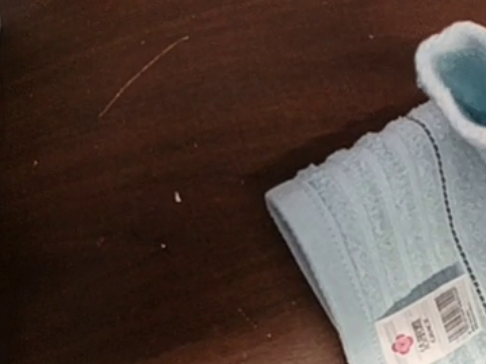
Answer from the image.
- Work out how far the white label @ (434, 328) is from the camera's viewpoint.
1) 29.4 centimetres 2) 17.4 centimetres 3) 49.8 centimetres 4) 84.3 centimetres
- 2)
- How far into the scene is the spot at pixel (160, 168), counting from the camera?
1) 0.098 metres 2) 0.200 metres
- 2)
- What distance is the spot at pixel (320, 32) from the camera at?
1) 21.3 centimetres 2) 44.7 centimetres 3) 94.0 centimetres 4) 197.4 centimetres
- 1)
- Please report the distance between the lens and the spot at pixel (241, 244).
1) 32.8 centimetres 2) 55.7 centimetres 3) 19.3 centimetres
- 3)
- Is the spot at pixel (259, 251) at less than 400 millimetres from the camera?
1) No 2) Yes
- 2)
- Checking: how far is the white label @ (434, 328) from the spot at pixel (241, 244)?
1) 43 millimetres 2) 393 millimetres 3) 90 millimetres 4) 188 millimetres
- 3)
